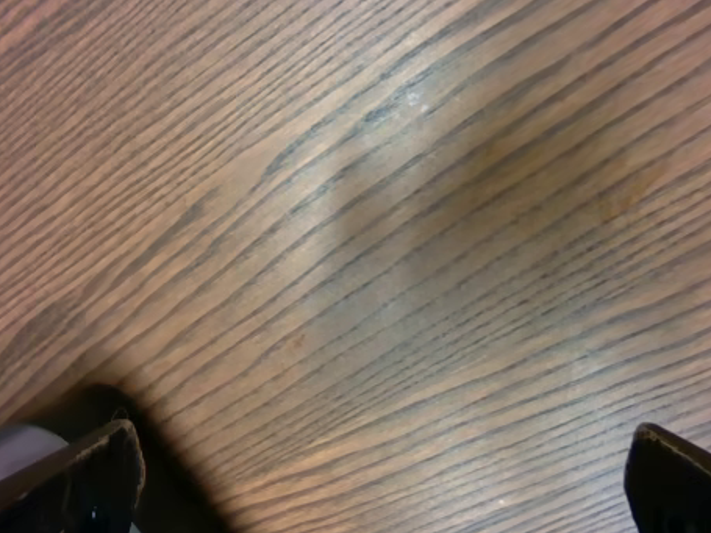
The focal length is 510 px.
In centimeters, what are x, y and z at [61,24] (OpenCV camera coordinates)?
(-11.3, -9.4, 20.0)

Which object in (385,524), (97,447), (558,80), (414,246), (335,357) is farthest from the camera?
(385,524)

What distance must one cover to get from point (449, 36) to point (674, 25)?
0.247ft

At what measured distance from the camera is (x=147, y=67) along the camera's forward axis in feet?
0.653

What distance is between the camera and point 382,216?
0.200 metres

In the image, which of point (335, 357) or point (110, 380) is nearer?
point (335, 357)

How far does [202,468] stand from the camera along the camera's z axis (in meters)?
0.253

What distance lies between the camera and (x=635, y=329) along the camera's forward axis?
19.6 cm

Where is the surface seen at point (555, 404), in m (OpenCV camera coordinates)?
(0.085, 0.058, 0.211)

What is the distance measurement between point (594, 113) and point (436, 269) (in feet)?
0.267

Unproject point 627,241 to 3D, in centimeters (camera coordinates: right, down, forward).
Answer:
(10.3, -0.9, 18.6)

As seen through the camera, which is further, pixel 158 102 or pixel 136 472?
pixel 158 102

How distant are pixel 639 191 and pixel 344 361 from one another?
13.6 centimetres

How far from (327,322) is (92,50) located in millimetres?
142

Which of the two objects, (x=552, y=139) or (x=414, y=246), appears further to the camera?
(x=414, y=246)

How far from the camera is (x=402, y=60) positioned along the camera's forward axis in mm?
182

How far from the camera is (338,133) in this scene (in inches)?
7.63

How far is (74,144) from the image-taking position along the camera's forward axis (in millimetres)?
214

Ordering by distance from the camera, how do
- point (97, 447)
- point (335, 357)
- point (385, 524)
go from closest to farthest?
1. point (97, 447)
2. point (335, 357)
3. point (385, 524)

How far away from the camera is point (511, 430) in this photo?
8.59 inches

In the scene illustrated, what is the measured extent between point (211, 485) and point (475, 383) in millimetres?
142

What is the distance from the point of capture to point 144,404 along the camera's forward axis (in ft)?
0.811

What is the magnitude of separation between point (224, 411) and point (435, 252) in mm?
125
